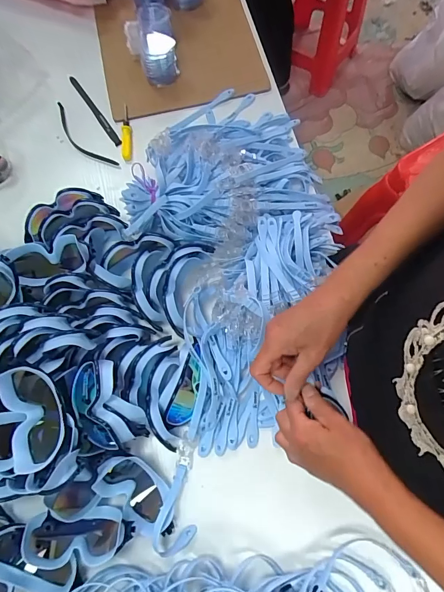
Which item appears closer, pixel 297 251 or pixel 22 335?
pixel 22 335

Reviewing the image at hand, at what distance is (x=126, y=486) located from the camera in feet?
1.726

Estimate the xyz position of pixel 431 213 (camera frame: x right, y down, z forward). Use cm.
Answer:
(21.5, -8.5, 37.7)

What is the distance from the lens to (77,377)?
1.705 feet

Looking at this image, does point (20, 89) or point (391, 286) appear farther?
point (20, 89)

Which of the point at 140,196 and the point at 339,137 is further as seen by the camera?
the point at 339,137

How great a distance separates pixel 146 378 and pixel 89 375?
0.083m

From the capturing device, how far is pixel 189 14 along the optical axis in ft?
2.740

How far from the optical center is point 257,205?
63.8 centimetres

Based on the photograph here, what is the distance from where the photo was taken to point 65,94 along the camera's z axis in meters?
0.799

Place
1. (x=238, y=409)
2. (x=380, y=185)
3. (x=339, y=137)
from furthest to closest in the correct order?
(x=339, y=137)
(x=380, y=185)
(x=238, y=409)

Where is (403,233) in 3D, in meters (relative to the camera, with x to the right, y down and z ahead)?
(0.191, -0.066, 0.387)

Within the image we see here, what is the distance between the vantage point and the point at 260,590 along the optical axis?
0.471 meters

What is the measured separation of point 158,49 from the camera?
78.3 centimetres

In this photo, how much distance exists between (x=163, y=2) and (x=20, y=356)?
0.811m

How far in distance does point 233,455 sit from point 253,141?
54.8 centimetres

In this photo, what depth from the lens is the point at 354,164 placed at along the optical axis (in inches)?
66.48

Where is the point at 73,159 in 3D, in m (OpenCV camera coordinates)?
(-0.306, -0.281, 0.754)

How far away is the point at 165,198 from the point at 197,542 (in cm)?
53.0

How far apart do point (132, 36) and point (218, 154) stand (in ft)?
1.129

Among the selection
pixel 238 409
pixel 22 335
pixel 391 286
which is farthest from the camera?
pixel 238 409

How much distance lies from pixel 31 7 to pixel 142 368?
94.4 cm

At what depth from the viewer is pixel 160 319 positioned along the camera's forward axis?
1.967ft
